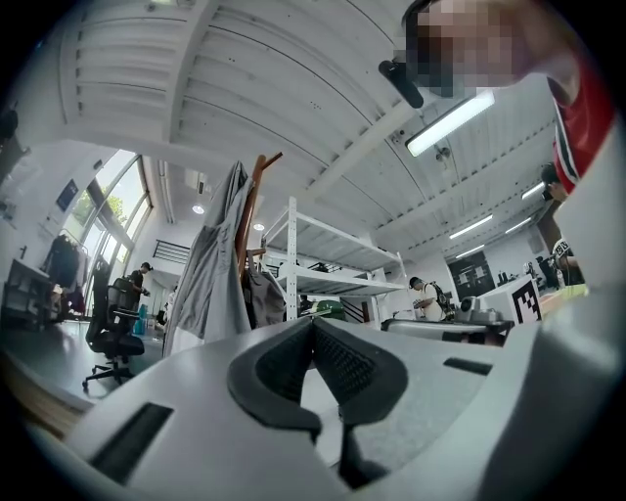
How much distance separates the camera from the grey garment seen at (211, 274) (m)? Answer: about 0.210 metres
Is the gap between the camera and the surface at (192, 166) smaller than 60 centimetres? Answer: no
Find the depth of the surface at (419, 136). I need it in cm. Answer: about 101.1 centimetres
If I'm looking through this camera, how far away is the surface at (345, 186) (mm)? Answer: about 2004 millimetres
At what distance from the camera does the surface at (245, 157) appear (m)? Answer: about 1.465 metres
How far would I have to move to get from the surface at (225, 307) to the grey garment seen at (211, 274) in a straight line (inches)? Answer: about 2.4 inches
